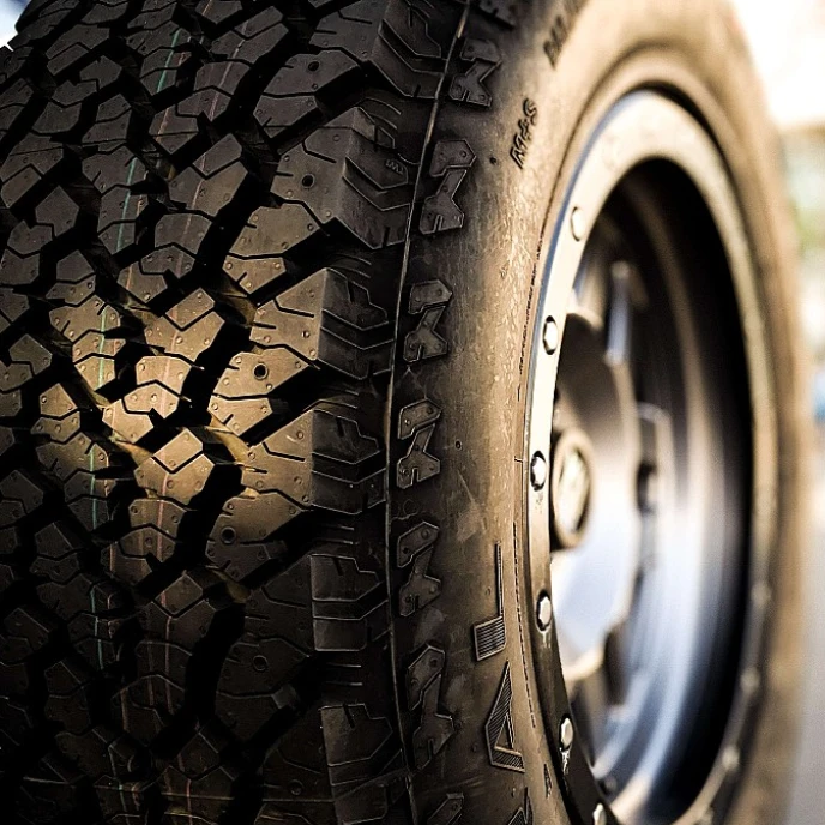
How much does the wheel center cap measure along its longest side?
[1] 8.4 in [2] 4.9 in [3] 2.8 in
3
